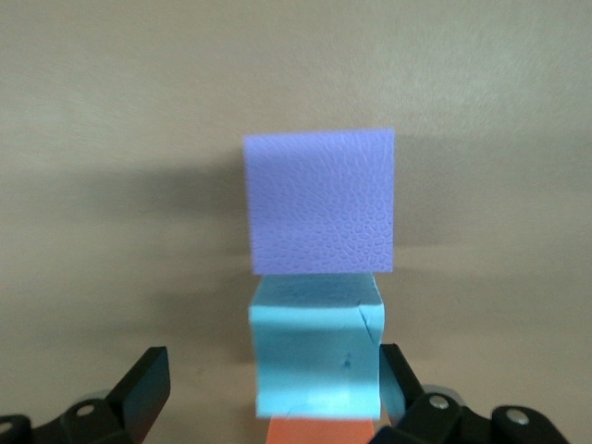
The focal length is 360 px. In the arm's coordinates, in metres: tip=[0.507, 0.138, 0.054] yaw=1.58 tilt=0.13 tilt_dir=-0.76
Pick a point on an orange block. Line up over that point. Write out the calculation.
Orange block: at (292, 430)
Going straight down, the gripper lands at: (274, 353)
Gap right in the picture ≈ 0.005 m
Gap up in the picture ≈ -0.069 m
Picture right, in the arm's axes = (cos(yaw), sin(yaw)) = (cos(1.58), sin(1.58)) = (-0.009, 1.000)
Picture up, in the arm's axes = (-sin(yaw), cos(yaw)) = (-1.000, -0.009)
Move = gap right × picture right + gap up × picture up = 0.005 × (-0.009, 1.000) + (-0.069) × (-1.000, -0.009) = (0.069, 0.006) m
Target = tip + move = (0.507, 0.138) + (0.069, 0.006) = (0.576, 0.144) m
Length of the move = √(0.069² + 0.006²) = 0.069 m
Lined up to begin with (within 0.02 m)? 0.069 ≥ 0.02, so no
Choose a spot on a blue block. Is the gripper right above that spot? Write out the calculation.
Blue block: at (317, 324)
Going straight down, the gripper lands at: (274, 353)
Gap right in the picture ≈ 0.020 m
Gap up in the picture ≈ 0.017 m
Picture right, in the arm's axes = (cos(yaw), sin(yaw)) = (cos(1.58), sin(1.58)) = (-0.009, 1.000)
Picture up, in the arm's axes = (-sin(yaw), cos(yaw)) = (-1.000, -0.009)
Move = gap right × picture right + gap up × picture up = 0.020 × (-0.009, 1.000) + 0.017 × (-1.000, -0.009) = (-0.017, 0.020) m
Target = tip + move = (0.507, 0.138) + (-0.017, 0.020) = (0.490, 0.158) m
Length of the move = √((-0.017)² + 0.020²) = 0.026 m
Lined up (within 0.02 m)? 0.026 ≥ 0.02, so no
